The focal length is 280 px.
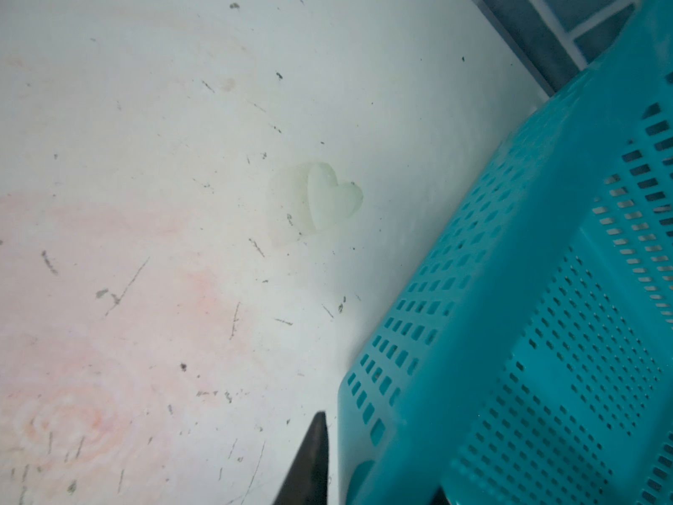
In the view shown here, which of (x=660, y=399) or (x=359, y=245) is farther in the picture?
(x=660, y=399)

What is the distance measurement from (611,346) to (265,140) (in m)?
0.282

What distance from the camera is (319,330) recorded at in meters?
0.162

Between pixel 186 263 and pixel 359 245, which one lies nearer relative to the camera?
pixel 186 263

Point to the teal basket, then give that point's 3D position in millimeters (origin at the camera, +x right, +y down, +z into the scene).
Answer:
(556, 306), at (159, 36, 194)

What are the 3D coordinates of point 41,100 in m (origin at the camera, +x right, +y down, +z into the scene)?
(-0.122, -0.059, 0.128)

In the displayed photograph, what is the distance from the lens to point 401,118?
170 mm

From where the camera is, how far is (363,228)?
0.547 feet

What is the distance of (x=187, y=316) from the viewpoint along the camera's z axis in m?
0.144

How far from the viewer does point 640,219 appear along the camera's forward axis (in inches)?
6.46

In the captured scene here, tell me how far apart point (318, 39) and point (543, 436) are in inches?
10.96

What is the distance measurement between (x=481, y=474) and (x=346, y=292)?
5.95 inches

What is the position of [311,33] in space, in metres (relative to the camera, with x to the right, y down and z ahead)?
(-0.013, -0.108, 0.155)

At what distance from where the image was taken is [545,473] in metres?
0.188

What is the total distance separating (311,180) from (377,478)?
0.424 feet

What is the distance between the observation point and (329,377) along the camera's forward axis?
0.164m

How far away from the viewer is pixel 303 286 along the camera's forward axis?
0.159 metres

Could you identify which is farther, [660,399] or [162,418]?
[660,399]
